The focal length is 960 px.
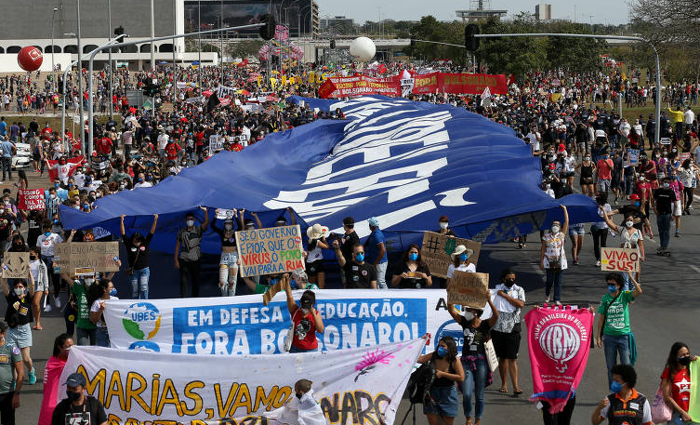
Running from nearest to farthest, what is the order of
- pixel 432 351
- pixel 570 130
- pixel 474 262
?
pixel 432 351 → pixel 474 262 → pixel 570 130

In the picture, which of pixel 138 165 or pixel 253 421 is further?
pixel 138 165

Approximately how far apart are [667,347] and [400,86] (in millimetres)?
36758

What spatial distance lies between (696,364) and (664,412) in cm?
57

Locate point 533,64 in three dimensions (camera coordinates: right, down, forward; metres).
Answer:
(14.17, -11.44, 74.44)

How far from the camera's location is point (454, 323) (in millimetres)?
11819

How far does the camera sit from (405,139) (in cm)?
2663

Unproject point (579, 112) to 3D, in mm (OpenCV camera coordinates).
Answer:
(10755, -4659, 45060)

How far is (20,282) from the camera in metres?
12.7

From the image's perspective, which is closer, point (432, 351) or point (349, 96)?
point (432, 351)

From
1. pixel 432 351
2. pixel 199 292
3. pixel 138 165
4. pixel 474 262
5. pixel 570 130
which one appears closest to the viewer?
pixel 432 351

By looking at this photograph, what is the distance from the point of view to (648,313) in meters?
15.3

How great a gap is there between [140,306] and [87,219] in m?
4.71

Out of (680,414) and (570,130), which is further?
(570,130)

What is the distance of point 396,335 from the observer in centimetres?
1194

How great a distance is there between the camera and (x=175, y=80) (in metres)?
66.6

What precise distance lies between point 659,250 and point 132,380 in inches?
535

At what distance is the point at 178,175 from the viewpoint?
21.5m

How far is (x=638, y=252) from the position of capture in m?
12.3

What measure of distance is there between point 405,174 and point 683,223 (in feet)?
25.4

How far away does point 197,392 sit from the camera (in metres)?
9.70

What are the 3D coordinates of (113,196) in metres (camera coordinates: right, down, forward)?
(-4.42, -0.30, 18.00)

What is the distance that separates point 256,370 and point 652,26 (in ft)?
94.1
